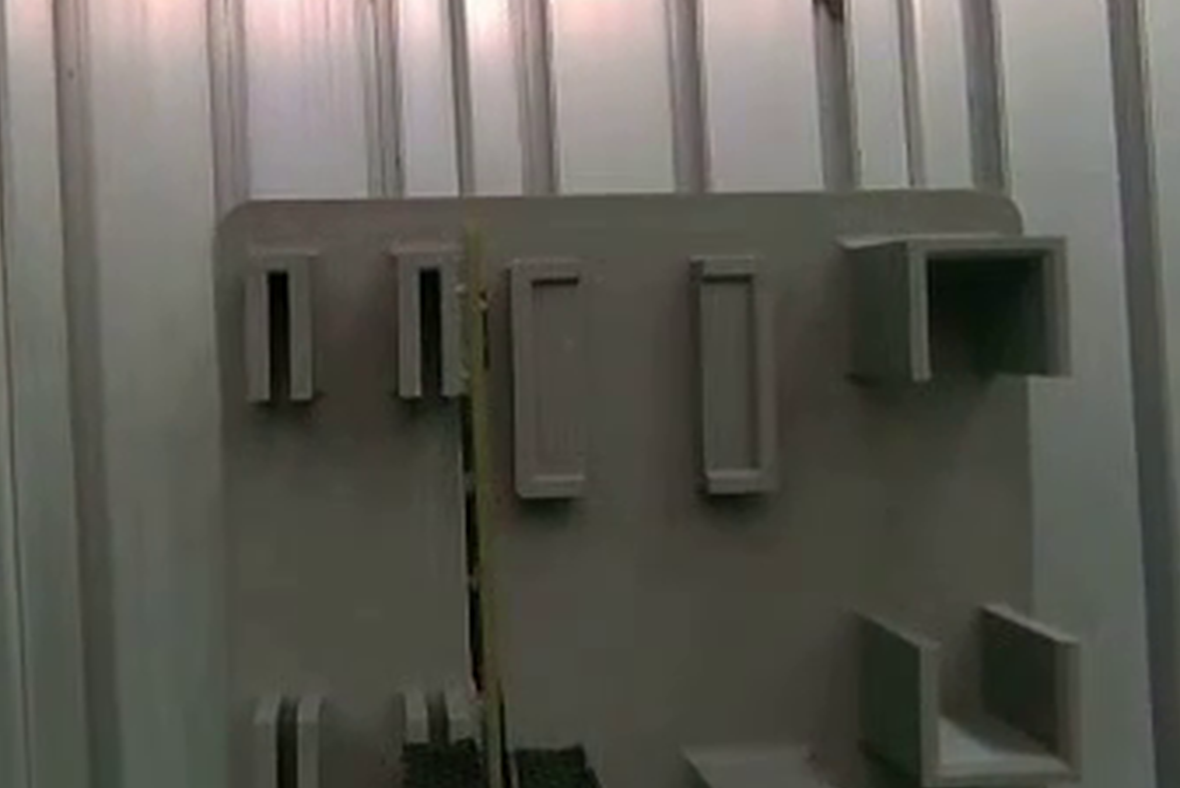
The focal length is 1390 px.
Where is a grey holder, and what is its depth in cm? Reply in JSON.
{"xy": [1020, 737], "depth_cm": 33.1}
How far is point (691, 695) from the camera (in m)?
0.352
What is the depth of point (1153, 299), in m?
0.366
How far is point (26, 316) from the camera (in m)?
0.357
